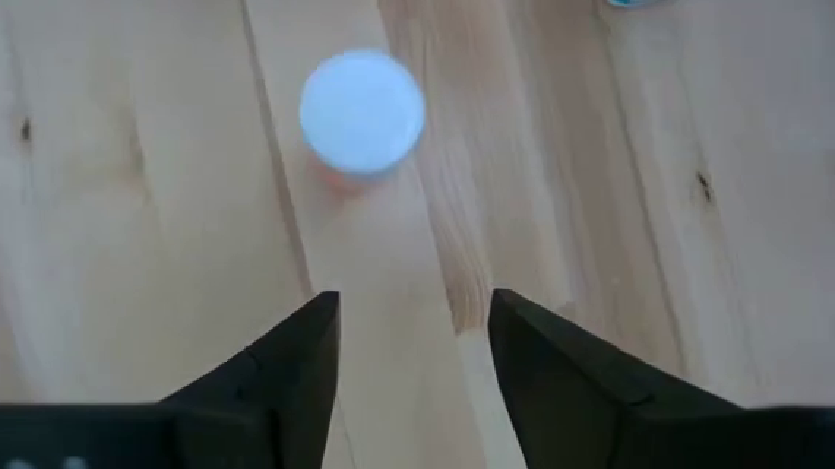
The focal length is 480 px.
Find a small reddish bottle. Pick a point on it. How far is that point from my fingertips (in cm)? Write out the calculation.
Where the fingertips would meet: pixel (416, 311), depth ≈ 10.9 cm
Small reddish bottle: pixel (360, 111), depth ≈ 9.9 cm
Ahead = object depth - fingertip depth = 9.9 - 10.9 = -1.0 cm
Right of the fingertips ≈ -1.3 cm
Down from the fingertips ≈ -4.3 cm
Distance = √(ahead² + right² + down²) = √((-1.0)² + (-1.3)² + (-4.3)²) = 4.6 cm
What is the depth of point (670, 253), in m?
0.168
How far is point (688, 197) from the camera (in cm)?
16.9
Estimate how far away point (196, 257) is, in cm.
15.4
